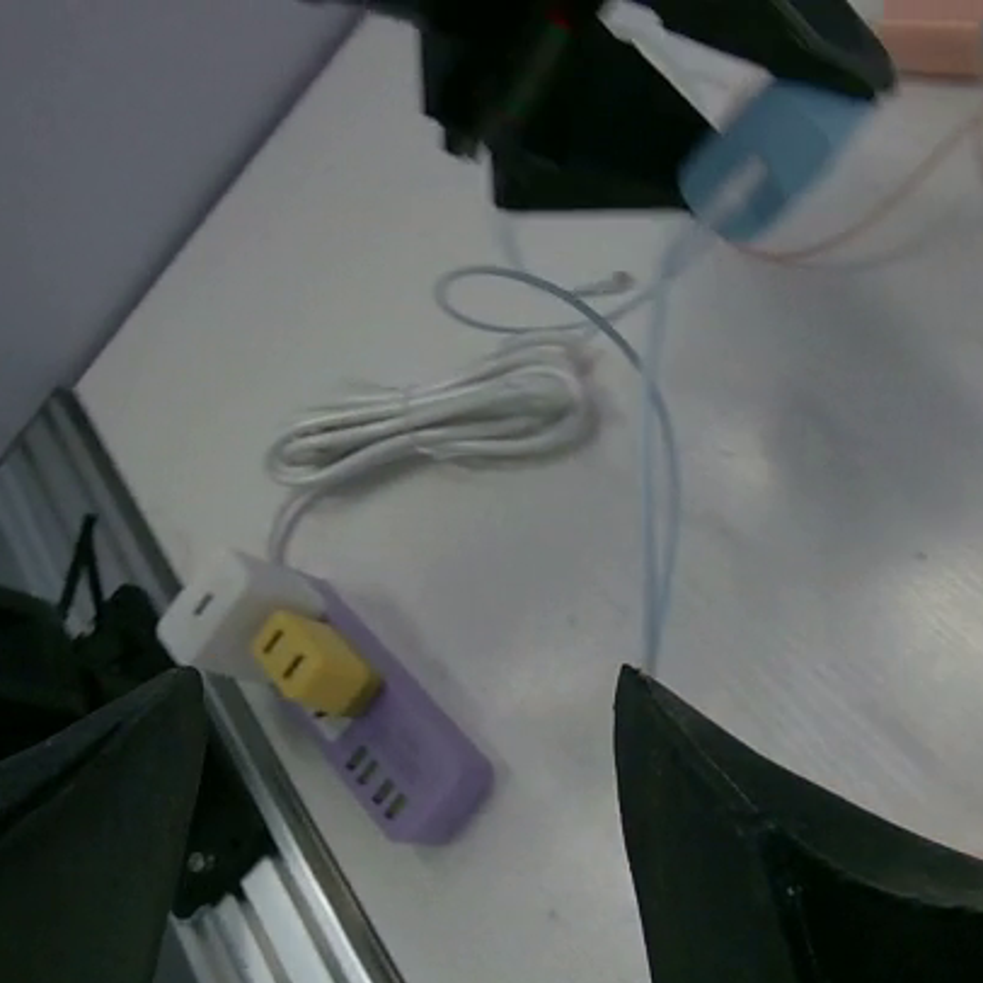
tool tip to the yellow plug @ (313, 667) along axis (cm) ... 15
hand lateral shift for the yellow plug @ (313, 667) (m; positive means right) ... -0.05
